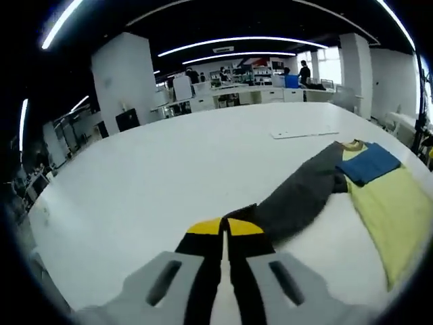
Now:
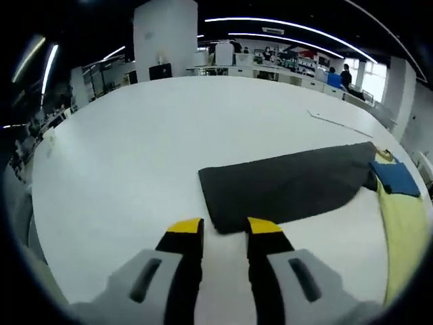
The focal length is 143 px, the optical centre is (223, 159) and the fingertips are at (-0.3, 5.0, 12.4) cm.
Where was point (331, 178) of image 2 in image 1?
[299, 200]
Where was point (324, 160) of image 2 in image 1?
[289, 186]
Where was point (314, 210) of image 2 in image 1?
[291, 230]
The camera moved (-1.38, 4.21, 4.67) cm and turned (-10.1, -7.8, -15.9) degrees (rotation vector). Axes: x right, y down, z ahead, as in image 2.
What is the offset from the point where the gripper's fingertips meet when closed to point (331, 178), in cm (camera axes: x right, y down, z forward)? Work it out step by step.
Same point in image 1: (299, 200)
Lens distortion: too large to triangulate
Depth by eye ≈ 16.5 cm
Right of the camera ≈ 16.0 cm
Down from the camera ≈ 2.7 cm
Offset = (right, down, depth) - fingertips = (16.0, 2.7, 16.5) - (-0.3, 5.0, 12.4) = (16.3, -2.3, 4.1) cm
Between the fingers? no
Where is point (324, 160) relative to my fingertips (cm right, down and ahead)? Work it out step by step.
Same point in image 1: (289, 186)
Lens distortion: too large to triangulate
Depth by eye ≈ 19.5 cm
Right of the camera ≈ 16.8 cm
Down from the camera ≈ 0.2 cm
Offset = (right, down, depth) - fingertips = (16.8, 0.2, 19.5) - (-0.3, 5.0, 12.4) = (17.1, -4.8, 7.1) cm
Between the fingers? no
